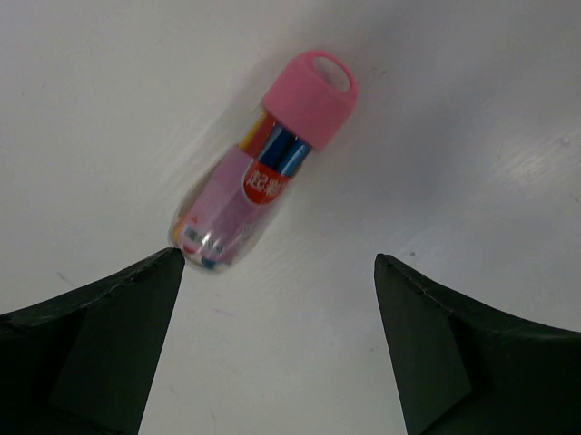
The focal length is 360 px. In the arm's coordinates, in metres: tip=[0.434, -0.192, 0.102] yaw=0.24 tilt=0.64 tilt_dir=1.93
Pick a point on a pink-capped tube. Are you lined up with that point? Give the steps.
Pink-capped tube: at (263, 187)
Spot straight below the gripper: (293, 214)
Error right in the picture ≈ -0.012 m
Error up in the picture ≈ 0.023 m
Picture right, in the arm's axes = (cos(yaw), sin(yaw)) = (cos(0.24), sin(0.24)) = (0.971, 0.238)
Picture up, in the arm's axes = (-sin(yaw), cos(yaw)) = (-0.238, 0.971)
Move = error right * picture right + error up * picture up = -0.012 * (0.971, 0.238) + 0.023 * (-0.238, 0.971) = (-0.017, 0.019) m
New position = tip + move = (0.434, -0.192) + (-0.017, 0.019) = (0.417, -0.173) m
Length of the move = sqrt((-0.017)^2 + 0.019^2) = 0.025 m
Lined up (within 0.02 m)? 0.025 >= 0.02, so no
